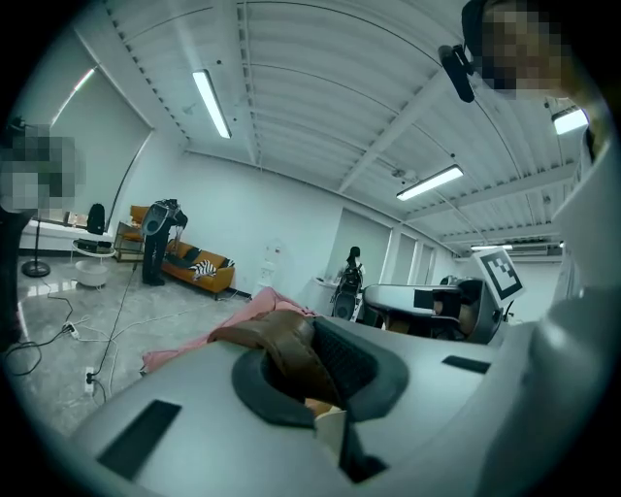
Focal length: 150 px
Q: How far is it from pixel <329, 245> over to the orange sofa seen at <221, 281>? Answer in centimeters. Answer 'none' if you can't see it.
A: 216 cm.
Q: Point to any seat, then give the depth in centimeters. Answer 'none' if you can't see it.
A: <254, 302>, 73 cm
